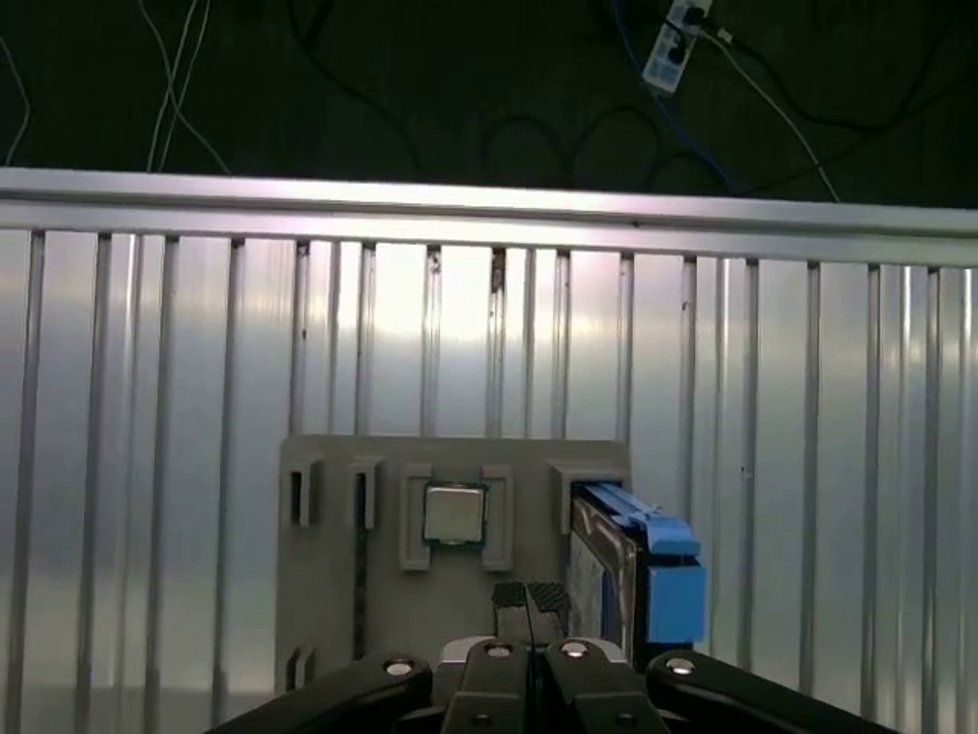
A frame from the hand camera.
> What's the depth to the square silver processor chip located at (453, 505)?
34.7cm
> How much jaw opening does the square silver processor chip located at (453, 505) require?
3.3cm
